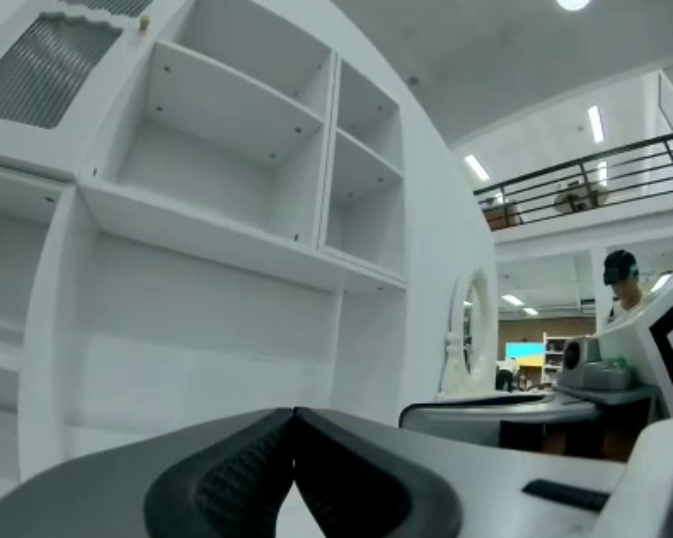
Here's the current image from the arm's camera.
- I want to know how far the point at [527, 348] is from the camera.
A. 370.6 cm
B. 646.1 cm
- B.
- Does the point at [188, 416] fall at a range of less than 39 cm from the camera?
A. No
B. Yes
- A.
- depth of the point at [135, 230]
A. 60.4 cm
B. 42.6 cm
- B.
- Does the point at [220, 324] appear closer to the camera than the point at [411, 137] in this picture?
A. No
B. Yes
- B.
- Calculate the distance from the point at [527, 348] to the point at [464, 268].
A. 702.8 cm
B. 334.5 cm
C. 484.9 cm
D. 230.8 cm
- A.
